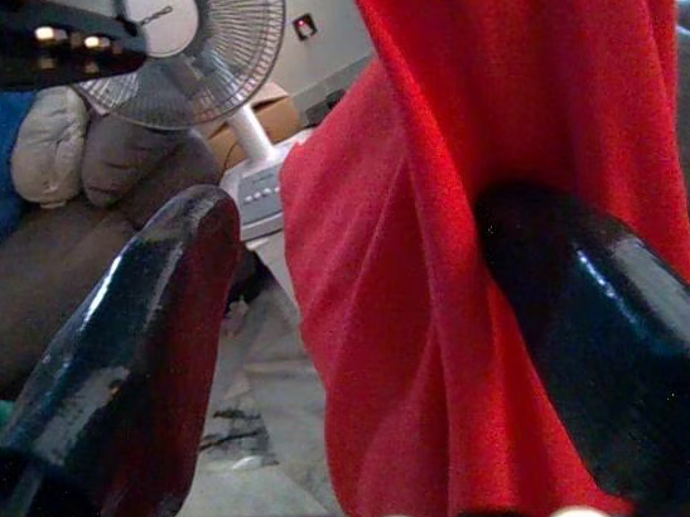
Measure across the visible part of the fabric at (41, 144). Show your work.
True size ≈ 14.1 cm
Opposite edges: (17, 142), (82, 149)
Size in pixels = √((82 - 17)² + (149 - 142)²) = 65 px
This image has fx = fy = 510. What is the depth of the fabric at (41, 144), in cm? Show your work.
Distance from the camera = focal length · true size / size in pixels = 510 · 14.1 / 65 = 110.6 cm
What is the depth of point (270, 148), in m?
1.007
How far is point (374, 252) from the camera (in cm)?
11.3
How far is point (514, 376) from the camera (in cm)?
9.0
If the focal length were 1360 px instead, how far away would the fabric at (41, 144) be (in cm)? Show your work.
Distance from the camera = focal length · true size / size in pixels = 1360 · 14.1 / 65 = 295.0 cm
